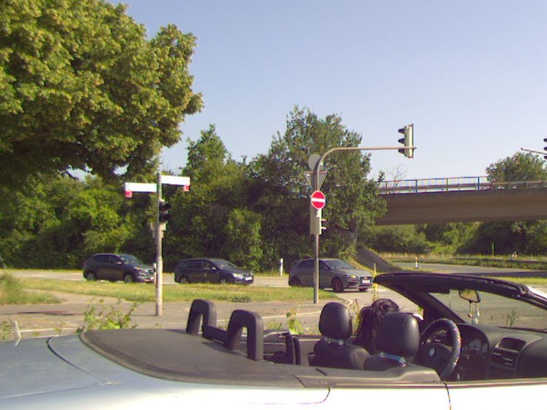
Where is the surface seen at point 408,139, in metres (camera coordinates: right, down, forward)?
(5.12, -2.38, 25.53)

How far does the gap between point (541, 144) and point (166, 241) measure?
29832 millimetres

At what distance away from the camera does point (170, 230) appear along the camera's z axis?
50933 millimetres

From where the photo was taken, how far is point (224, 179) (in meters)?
50.0

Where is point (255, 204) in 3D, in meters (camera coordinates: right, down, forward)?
(-1.26, 0.00, 50.72)

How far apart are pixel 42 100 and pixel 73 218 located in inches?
1591

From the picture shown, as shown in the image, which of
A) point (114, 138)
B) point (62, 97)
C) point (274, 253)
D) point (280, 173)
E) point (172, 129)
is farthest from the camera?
point (280, 173)

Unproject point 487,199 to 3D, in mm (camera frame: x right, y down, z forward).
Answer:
(17952, -430, 55914)

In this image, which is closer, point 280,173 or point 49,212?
point 280,173

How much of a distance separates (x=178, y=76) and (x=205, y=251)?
29435 mm

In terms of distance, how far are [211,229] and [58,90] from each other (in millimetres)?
32275

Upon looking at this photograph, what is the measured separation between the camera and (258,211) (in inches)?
2007

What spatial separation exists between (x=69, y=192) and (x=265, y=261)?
67.2ft

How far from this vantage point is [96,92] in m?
18.9

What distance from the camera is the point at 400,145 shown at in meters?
25.4

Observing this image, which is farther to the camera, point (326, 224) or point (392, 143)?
point (326, 224)

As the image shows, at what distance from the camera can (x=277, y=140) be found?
1930 inches

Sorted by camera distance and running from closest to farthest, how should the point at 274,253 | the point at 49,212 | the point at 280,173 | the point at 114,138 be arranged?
1. the point at 114,138
2. the point at 274,253
3. the point at 280,173
4. the point at 49,212

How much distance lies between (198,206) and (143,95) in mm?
30750

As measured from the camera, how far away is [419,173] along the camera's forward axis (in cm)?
5443

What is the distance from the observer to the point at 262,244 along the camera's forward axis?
4851cm

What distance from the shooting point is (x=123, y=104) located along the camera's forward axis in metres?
19.9

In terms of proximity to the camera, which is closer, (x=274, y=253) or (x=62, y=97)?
(x=62, y=97)
